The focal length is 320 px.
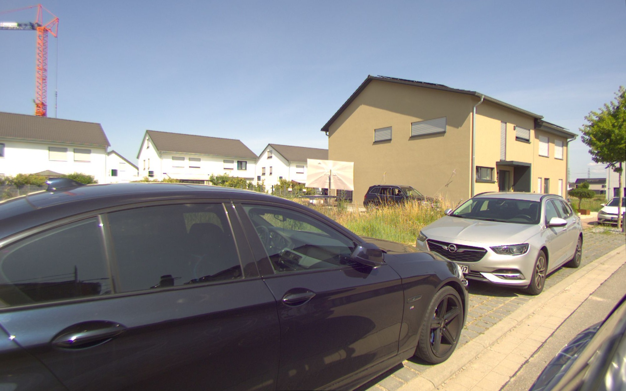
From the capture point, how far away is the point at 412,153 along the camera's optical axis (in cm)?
1960

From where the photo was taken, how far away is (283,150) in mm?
55960

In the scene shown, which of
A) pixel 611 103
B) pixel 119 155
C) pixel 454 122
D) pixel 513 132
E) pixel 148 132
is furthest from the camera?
pixel 119 155

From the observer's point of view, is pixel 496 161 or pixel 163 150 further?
pixel 163 150

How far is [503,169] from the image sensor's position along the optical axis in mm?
19390

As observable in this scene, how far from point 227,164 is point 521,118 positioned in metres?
36.4

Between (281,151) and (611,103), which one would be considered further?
(281,151)

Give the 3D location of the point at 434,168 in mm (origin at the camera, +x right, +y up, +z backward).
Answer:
(7169, 1290, -18405)

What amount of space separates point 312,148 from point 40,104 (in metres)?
43.7

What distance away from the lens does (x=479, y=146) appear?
1715 cm

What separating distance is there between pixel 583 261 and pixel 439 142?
481 inches

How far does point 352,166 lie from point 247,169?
28.9m

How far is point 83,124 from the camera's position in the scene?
40.3 meters

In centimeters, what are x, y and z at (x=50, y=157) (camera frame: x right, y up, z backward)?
(-2724, 345, -3413)

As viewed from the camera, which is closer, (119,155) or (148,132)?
(148,132)

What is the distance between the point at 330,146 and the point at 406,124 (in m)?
7.33

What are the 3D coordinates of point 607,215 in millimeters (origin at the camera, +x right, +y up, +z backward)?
(14576, -1109, -15782)

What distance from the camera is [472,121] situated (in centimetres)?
1674

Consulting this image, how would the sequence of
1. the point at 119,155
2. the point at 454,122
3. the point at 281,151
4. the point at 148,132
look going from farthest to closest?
the point at 119,155 > the point at 281,151 > the point at 148,132 > the point at 454,122

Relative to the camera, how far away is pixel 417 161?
19361mm

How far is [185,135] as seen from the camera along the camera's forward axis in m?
48.6

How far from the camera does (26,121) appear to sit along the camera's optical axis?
1427 inches

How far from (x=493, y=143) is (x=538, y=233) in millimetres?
15255
